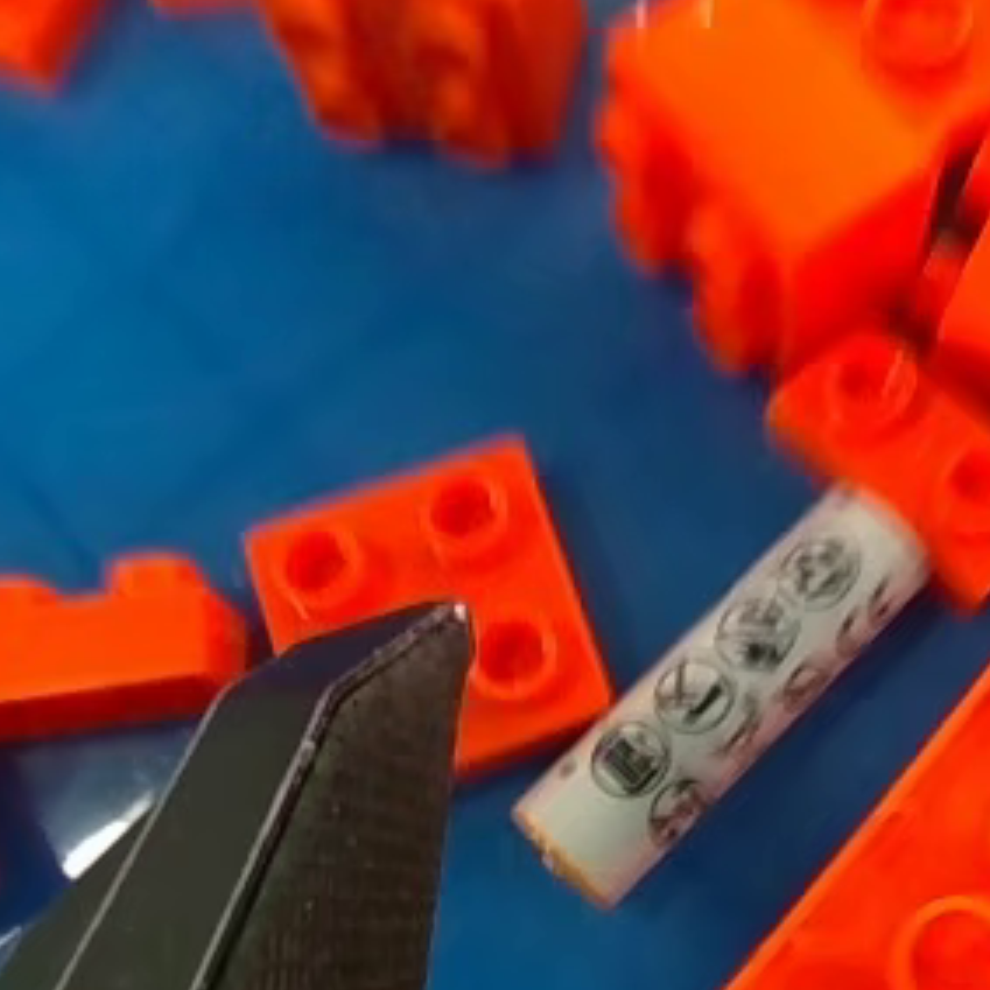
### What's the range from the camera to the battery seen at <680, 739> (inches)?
approximately 5.1 inches

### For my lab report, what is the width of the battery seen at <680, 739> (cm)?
approximately 1.3 centimetres

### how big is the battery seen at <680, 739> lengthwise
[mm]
approximately 47 millimetres

